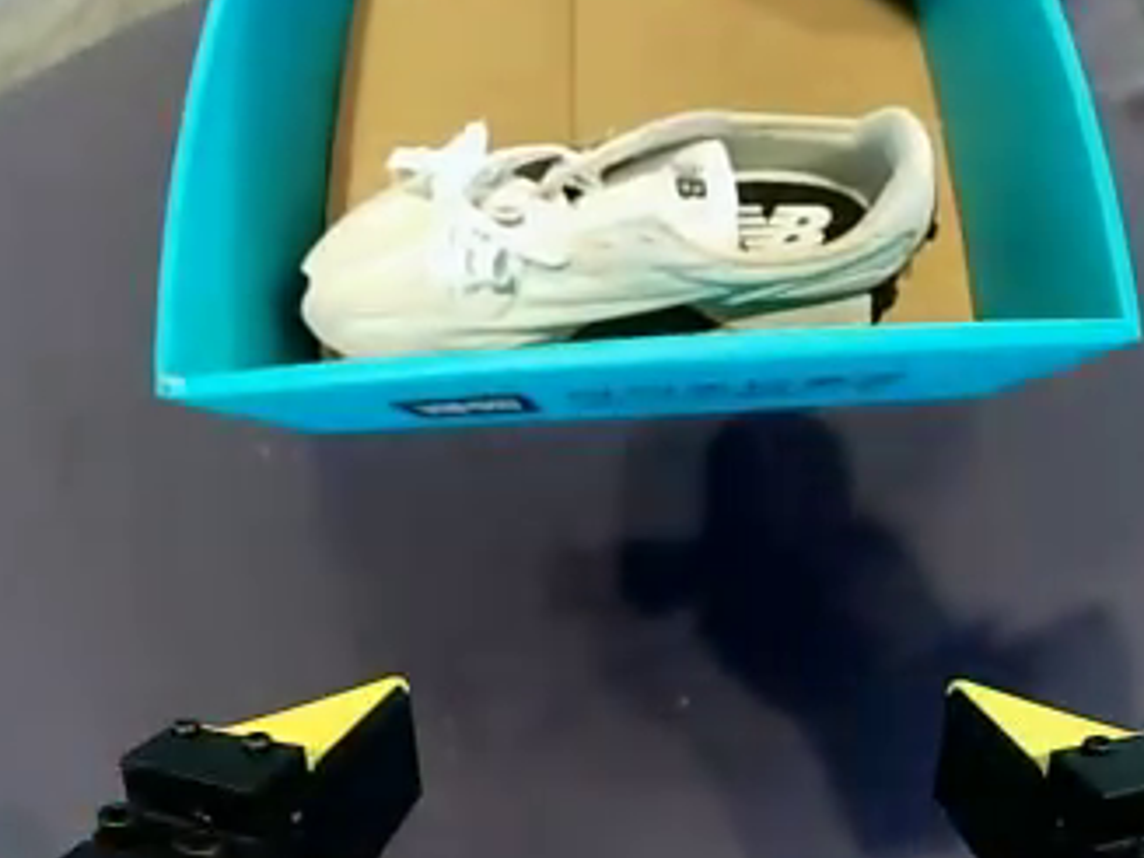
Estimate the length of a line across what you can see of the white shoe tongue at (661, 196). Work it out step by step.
Physical span ≈ 5.8 cm
Edges: (585, 196), (736, 196)
Span in pixels = 736 - 585 = 151 px
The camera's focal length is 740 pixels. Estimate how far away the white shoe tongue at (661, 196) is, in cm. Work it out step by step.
Distance from the camera = focal length * physical span / span in pixels = 740 * 5.8 / 151 = 28.4 cm
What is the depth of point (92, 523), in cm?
35.0
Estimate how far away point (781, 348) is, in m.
0.232
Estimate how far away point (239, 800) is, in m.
0.061
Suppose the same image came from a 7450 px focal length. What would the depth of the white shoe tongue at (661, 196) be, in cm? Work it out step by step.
Distance from the camera = focal length * physical span / span in pixels = 7450 * 5.8 / 151 = 286.2 cm
